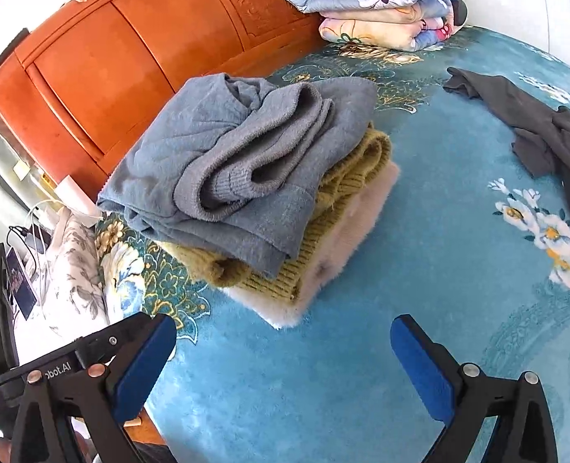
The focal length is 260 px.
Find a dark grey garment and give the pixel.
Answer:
(551,133)

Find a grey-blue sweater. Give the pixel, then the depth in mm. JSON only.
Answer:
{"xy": [221, 157], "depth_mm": 141}

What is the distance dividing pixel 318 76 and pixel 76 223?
745 mm

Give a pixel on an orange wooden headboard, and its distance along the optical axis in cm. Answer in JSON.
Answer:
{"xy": [117, 62], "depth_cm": 44.1}

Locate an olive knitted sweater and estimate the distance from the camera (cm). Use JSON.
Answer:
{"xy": [348, 174], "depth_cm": 18.2}

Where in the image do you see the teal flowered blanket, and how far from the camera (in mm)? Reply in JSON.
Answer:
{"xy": [324, 392], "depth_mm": 195}

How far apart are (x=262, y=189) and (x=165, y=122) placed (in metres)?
0.178

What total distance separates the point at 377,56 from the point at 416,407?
841 mm

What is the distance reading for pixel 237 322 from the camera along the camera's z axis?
27.0 cm

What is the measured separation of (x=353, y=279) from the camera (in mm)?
256

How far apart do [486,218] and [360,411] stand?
0.257m

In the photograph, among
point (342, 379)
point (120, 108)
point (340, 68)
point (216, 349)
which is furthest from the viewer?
point (340, 68)

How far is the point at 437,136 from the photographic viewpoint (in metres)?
0.340

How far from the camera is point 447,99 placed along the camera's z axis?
38.9 cm

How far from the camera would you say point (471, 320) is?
7.22 inches

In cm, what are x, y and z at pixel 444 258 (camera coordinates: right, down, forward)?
(16.9, 2.7, 23.2)

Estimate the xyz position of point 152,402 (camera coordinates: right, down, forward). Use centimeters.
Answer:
(-17.0, 21.7, 23.8)

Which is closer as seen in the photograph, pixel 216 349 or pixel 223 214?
pixel 223 214

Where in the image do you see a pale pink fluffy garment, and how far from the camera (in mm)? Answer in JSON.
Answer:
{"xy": [348, 240], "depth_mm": 219}

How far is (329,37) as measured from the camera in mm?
735

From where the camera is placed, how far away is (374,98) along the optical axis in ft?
0.644

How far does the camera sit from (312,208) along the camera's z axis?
0.145 meters

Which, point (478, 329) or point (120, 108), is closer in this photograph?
point (478, 329)
